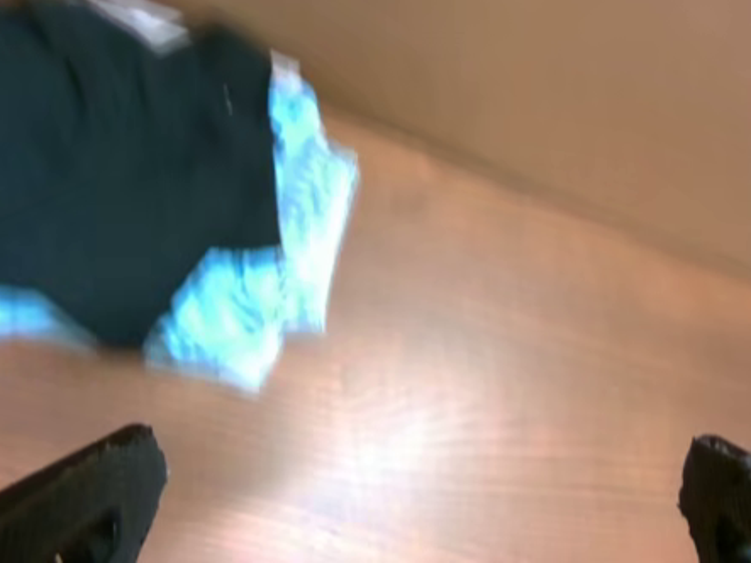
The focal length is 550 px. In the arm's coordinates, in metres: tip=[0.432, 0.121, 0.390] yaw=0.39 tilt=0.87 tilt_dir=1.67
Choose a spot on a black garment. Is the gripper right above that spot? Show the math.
Black garment: at (107, 178)
Where the gripper would land: (265, 463)
Error right in the picture ~ -0.122 m
Error up in the picture ~ 0.161 m
Picture right, in the arm's axes = (cos(yaw), sin(yaw)) = (cos(0.39), sin(0.39)) = (0.925, 0.380)
Picture up, in the arm's axes = (-sin(yaw), cos(yaw)) = (-0.380, 0.925)
Move = error right * picture right + error up * picture up = -0.122 * (0.925, 0.380) + 0.161 * (-0.380, 0.925) = (-0.174, 0.103) m
Target = tip + move = (0.432, 0.121) + (-0.174, 0.103) = (0.258, 0.224) m
Length of the move = sqrt((-0.174)**2 + 0.103**2) = 0.202 m
Lined up (within 0.02 m)? 0.202 >= 0.02, so no
